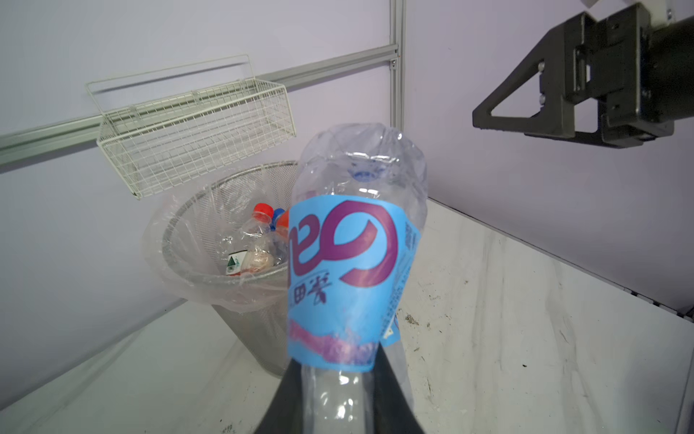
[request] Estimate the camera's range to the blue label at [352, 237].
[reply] 0.077m.
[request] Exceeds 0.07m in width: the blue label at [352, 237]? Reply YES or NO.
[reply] NO.
